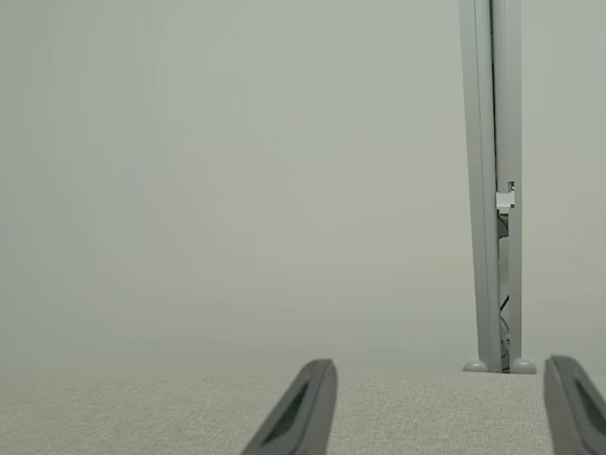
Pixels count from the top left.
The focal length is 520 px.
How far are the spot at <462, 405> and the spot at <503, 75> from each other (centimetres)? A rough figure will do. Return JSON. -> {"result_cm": 43}
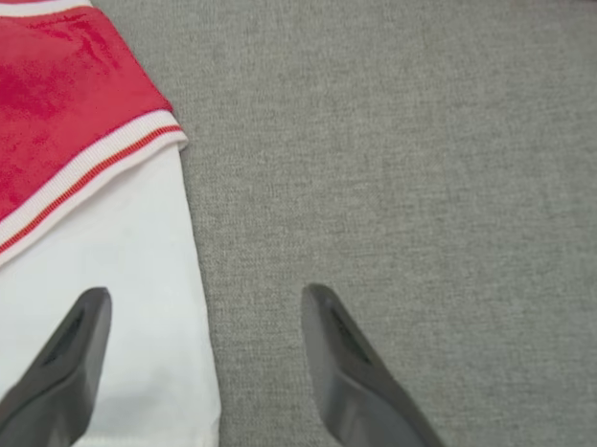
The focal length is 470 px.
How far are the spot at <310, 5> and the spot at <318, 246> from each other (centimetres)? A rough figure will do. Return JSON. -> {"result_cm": 11}
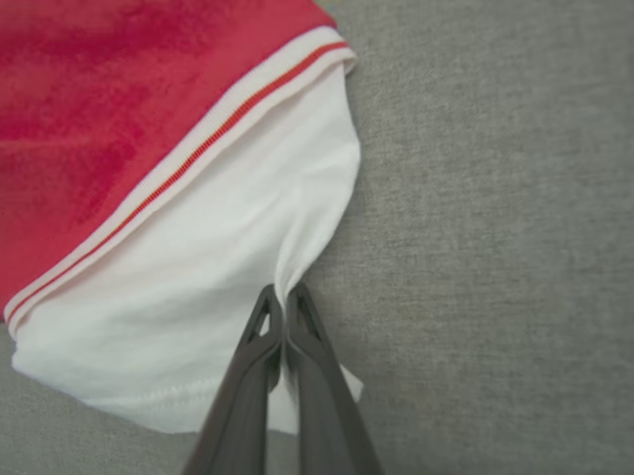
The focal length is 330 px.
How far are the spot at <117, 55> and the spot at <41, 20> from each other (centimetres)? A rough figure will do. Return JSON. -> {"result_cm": 3}
